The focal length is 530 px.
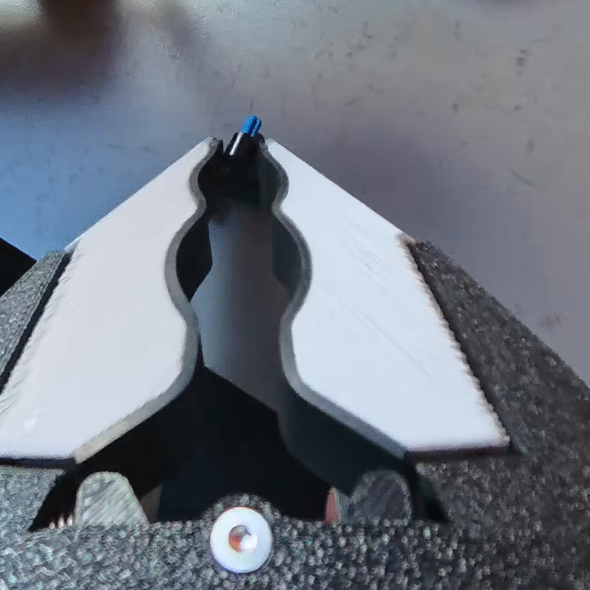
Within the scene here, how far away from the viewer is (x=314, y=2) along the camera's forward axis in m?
0.18

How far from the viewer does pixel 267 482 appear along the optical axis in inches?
5.75

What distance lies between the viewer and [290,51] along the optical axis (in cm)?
17.2

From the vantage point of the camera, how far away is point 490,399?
3.00 inches

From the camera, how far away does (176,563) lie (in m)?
0.05

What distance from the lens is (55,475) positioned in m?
0.06

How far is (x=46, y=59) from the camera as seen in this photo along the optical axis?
0.17m

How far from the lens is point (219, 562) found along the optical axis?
55mm

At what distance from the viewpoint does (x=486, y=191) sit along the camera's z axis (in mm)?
158
